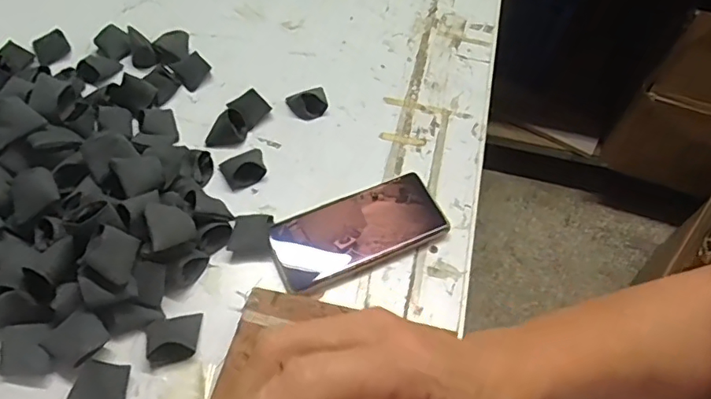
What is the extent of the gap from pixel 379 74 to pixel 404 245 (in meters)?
0.236

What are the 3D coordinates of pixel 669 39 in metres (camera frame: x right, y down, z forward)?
(0.685, -0.348, 1.113)

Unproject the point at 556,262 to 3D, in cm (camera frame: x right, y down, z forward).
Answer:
(51.7, 16.2, 135.6)

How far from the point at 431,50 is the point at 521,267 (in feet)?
2.760

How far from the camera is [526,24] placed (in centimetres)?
117.9

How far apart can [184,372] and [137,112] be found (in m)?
0.285

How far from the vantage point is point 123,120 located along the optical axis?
0.576 m

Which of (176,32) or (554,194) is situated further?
(554,194)

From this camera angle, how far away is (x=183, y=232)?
45.4cm

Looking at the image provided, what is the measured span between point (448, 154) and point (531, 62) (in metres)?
0.865

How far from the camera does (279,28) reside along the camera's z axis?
681 mm

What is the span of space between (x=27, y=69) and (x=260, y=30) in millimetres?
262

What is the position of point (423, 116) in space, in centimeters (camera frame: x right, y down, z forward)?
(7.7, -9.4, 60.2)

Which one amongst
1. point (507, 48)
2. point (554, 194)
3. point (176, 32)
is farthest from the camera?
point (554, 194)

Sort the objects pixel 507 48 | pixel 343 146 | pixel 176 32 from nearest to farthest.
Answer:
1. pixel 343 146
2. pixel 176 32
3. pixel 507 48

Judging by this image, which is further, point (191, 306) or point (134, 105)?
point (134, 105)

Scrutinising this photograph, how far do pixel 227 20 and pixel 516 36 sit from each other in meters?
0.786

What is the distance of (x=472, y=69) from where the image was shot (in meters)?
0.650

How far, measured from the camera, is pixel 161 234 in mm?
439

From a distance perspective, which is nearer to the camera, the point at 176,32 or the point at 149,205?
the point at 149,205

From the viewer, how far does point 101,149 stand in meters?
0.478

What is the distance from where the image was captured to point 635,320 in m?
0.301

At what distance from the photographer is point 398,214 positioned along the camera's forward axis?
514mm
